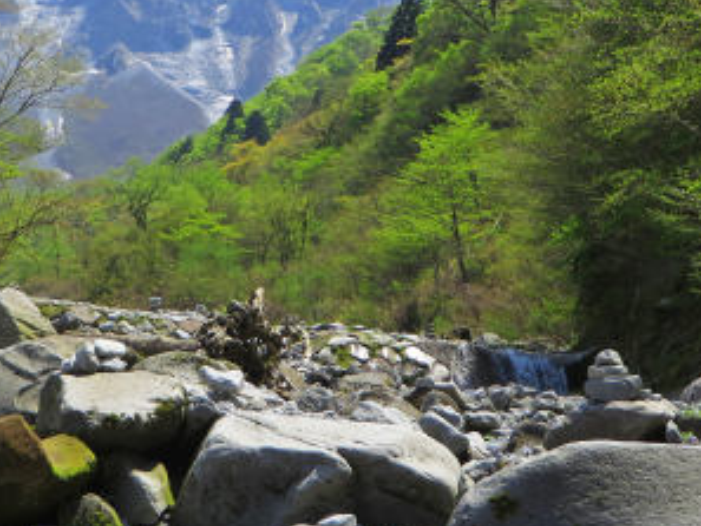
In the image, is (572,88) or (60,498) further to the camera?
(572,88)

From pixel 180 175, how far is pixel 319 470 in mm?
54874

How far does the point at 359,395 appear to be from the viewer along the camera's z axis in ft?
40.8

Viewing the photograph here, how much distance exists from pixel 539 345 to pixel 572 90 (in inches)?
266

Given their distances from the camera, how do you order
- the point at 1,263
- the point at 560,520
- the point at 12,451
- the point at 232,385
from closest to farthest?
the point at 560,520, the point at 12,451, the point at 232,385, the point at 1,263

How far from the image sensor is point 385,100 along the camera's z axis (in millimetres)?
60277

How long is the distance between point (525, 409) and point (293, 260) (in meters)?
36.7

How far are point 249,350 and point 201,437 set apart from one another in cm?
381

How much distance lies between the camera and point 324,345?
18.1 m

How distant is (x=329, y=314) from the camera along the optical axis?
41569mm

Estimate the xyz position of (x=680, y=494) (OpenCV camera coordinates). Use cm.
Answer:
(156, 109, 591)

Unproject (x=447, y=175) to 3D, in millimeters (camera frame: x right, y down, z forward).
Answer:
(3048, -2787, 38321)

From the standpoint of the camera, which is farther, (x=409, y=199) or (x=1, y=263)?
(x=409, y=199)

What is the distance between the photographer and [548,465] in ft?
20.0

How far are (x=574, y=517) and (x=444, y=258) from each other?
3444cm

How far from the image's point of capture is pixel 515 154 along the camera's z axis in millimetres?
26056

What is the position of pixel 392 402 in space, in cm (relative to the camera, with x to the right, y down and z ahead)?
(42, 140, 1223)

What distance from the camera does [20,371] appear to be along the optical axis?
977 centimetres

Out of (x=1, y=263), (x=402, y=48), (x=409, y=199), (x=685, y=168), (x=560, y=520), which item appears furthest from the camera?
(x=402, y=48)

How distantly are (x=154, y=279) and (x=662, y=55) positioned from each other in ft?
93.2

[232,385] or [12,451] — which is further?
[232,385]

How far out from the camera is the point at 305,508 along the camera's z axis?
7.81 meters

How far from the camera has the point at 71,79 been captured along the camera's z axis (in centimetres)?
2516
